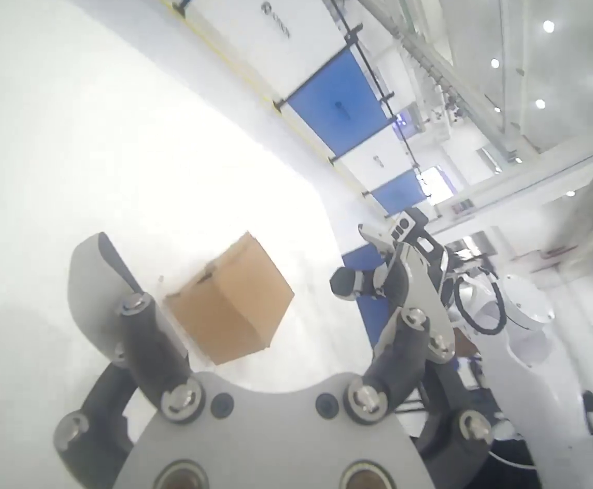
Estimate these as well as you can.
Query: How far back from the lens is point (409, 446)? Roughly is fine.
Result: 6 centimeters
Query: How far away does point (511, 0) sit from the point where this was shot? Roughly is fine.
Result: 351 centimeters
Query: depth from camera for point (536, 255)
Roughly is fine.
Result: 626 centimeters
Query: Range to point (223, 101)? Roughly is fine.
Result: 214 centimeters
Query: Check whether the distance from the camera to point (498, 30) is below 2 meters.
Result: no
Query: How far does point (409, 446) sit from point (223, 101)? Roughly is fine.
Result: 258 centimeters
